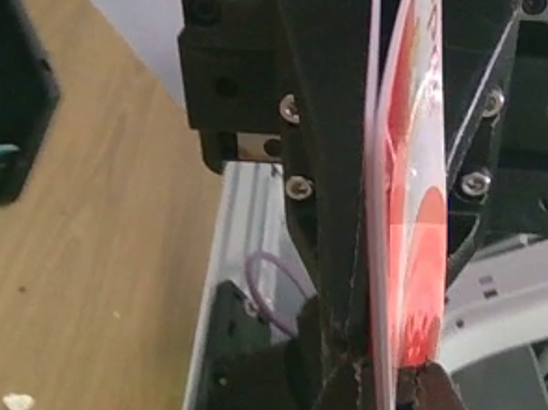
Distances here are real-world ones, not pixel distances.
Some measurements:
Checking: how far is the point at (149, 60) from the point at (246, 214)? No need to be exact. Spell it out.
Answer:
seven inches
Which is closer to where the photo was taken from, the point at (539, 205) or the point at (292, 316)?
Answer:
the point at (539, 205)
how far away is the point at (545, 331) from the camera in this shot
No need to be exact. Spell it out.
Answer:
eighteen inches
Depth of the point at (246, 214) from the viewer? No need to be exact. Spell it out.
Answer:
twenty-eight inches
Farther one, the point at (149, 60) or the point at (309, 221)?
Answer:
the point at (149, 60)
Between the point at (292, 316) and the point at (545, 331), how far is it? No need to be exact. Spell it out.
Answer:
twelve inches
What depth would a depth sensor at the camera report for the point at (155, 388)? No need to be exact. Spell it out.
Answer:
twenty inches
